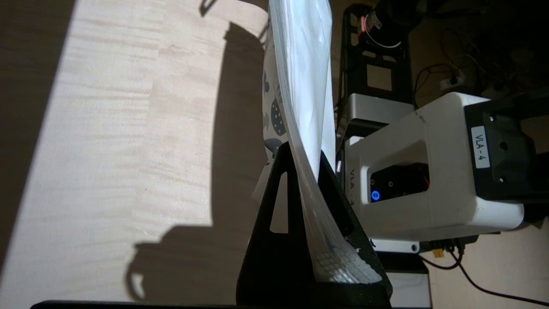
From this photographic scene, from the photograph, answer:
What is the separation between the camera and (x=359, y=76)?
0.557m

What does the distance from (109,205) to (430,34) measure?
6.128 ft

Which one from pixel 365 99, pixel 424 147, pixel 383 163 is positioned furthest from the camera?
pixel 365 99

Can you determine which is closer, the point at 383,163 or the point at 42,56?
the point at 42,56

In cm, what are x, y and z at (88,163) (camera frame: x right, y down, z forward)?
(-16.6, 0.5, 24.6)

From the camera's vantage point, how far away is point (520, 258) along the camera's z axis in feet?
4.714

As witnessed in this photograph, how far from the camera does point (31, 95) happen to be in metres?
0.245

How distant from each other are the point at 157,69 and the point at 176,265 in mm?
195

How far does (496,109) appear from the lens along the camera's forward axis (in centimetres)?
26.7

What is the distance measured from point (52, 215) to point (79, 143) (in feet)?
0.211

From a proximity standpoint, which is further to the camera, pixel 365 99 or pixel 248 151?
pixel 365 99

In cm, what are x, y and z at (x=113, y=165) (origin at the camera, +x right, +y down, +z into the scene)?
(-14.8, 0.6, 25.2)

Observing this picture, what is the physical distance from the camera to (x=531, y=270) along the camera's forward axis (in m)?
1.438

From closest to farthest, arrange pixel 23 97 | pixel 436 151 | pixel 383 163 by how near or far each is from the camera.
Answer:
1. pixel 23 97
2. pixel 436 151
3. pixel 383 163

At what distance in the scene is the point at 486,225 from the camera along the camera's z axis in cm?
26.8

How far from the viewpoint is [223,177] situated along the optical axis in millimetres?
283

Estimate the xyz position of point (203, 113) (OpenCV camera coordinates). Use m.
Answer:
(-0.076, -0.047, 0.293)

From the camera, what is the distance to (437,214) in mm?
299

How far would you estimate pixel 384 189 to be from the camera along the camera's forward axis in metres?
0.524

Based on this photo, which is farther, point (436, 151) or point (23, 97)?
point (436, 151)

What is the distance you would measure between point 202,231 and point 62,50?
21.8 centimetres

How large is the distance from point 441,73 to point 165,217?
174.0 cm

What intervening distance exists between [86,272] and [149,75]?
0.620 ft
